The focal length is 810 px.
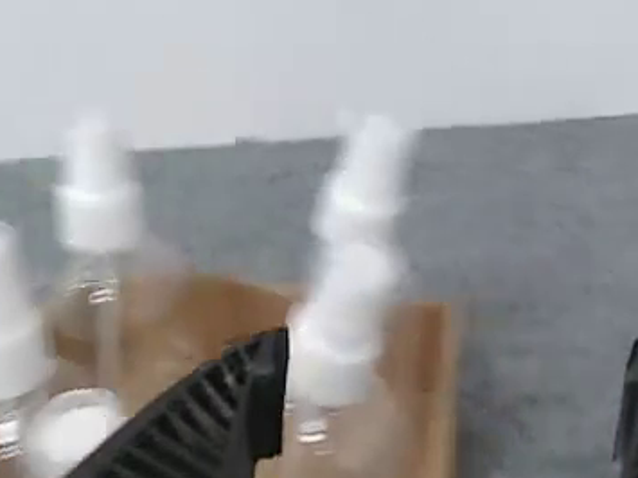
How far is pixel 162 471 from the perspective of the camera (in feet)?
0.32

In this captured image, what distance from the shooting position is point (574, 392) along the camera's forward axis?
1.091 feet

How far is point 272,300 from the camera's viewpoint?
340mm

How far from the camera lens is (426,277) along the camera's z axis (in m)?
0.40

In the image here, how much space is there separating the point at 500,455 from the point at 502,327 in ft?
0.21

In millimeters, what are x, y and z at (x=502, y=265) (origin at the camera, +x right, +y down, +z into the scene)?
(90, 13, 393)

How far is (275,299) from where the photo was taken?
0.34 metres

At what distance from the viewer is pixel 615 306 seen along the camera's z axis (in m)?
0.36

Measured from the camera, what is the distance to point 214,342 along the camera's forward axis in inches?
13.95

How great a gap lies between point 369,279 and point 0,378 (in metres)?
0.10

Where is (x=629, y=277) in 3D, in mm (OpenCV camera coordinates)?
(147, 19, 377)

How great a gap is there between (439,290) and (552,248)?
0.204 ft

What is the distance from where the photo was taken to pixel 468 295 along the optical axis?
38.2 cm

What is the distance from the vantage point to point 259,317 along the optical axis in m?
0.35

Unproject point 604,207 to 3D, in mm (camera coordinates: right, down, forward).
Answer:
(150, -16, 415)
